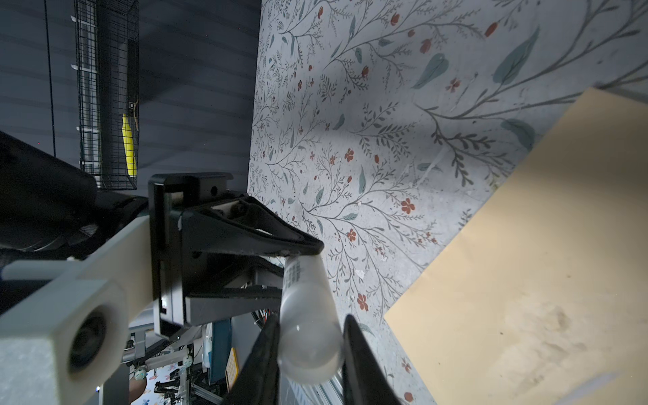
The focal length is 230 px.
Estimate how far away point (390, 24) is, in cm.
24.0
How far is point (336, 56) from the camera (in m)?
0.32
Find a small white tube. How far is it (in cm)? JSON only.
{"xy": [308, 316], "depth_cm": 8.3}
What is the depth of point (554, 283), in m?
0.13
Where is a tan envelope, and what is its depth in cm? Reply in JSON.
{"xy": [525, 280], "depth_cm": 14.3}
